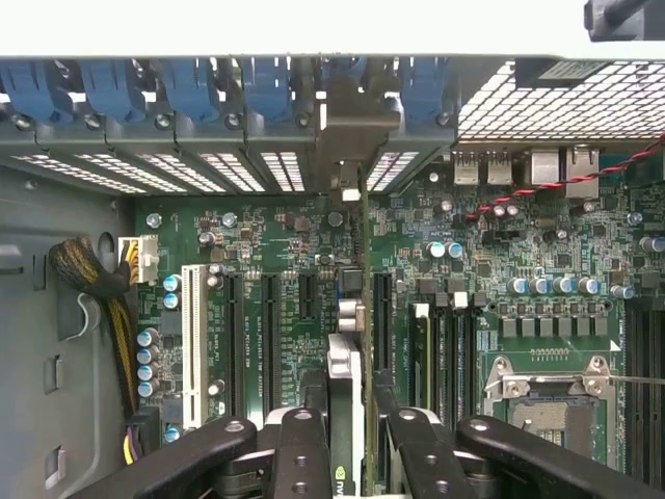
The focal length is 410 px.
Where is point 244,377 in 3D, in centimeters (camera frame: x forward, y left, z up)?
(22.2, 4.7, -6.7)

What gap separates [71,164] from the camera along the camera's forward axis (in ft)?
0.458

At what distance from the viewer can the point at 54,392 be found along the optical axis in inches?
6.55

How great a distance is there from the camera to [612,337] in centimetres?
22.8

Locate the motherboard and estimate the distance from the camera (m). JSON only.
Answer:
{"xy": [520, 239], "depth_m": 0.227}

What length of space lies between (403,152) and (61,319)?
0.504ft

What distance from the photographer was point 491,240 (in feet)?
0.744

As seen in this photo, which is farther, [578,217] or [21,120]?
[578,217]

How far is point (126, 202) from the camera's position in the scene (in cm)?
22.2

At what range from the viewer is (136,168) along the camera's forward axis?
15.3cm

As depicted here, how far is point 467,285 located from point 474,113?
101 mm

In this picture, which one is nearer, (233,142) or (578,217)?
(233,142)

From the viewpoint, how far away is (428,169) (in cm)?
22.3

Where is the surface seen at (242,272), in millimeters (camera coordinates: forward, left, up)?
(223, 48, -10)

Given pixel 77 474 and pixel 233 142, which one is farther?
pixel 77 474

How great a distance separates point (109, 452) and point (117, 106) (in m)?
0.180

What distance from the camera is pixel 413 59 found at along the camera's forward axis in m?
0.102

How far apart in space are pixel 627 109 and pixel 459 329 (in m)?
0.126
